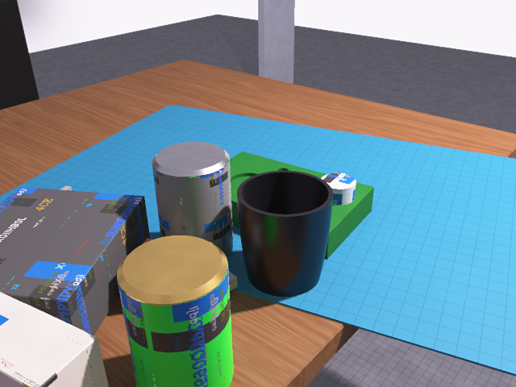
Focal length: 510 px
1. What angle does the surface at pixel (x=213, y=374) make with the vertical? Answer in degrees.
0
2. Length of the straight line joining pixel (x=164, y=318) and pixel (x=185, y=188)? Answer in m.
0.167
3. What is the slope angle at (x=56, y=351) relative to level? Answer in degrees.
0
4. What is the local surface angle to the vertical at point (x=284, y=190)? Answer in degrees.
2
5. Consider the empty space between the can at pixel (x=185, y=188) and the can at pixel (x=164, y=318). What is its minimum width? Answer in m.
0.093
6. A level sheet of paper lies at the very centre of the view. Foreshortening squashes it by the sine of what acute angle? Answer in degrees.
29
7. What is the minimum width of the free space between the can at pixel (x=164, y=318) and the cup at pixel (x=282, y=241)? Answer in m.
0.070
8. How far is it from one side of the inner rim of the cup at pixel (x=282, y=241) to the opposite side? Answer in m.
0.079
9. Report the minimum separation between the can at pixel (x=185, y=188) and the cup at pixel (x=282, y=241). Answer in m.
0.017
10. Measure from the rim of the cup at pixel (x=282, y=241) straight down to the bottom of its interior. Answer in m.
0.086
